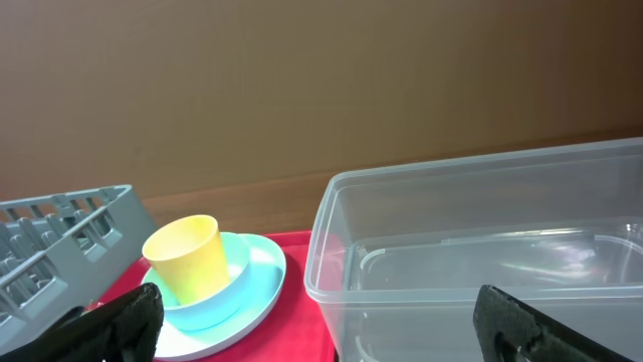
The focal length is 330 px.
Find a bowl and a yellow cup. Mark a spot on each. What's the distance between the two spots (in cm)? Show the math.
Bowl: pixel (197, 316), depth ~ 30.1 cm
Yellow cup: pixel (184, 254), depth ~ 29.8 cm
Gap in the image plane ~ 5.9 cm
Depth gap = 30.1 - 29.8 = 0.3 cm
Straight-line distance = sqrt(gap in the image plane**2 + depth gap**2) = sqrt(5.9**2 + 0.3**2) = 5.9 cm
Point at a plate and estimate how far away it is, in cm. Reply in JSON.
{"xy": [182, 345], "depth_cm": 30.4}
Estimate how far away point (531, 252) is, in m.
0.333
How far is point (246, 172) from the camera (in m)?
0.657
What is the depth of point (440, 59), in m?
0.532
